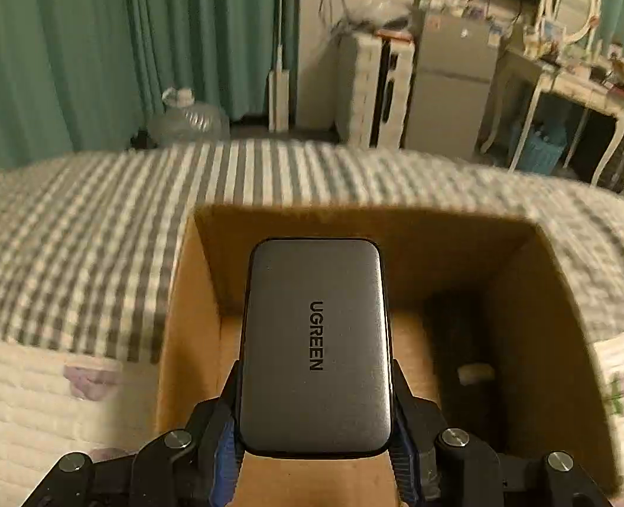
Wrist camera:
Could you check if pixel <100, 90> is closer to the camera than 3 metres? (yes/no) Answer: Yes.
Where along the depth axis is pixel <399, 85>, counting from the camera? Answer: Estimated at 1.49 metres.
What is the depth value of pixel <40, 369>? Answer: 0.21 metres or so.
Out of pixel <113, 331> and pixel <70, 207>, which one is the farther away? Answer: That would be pixel <70, 207>.
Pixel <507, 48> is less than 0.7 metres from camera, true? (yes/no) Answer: No.
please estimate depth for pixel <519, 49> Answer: Maybe 1.49 metres.
